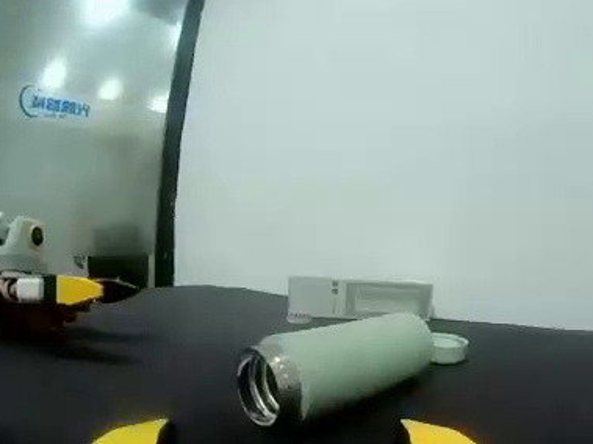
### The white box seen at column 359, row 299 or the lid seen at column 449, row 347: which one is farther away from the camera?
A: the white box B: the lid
A

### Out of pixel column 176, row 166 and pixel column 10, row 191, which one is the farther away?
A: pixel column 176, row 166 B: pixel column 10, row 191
A

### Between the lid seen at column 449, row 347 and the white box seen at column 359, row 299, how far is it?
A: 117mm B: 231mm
B

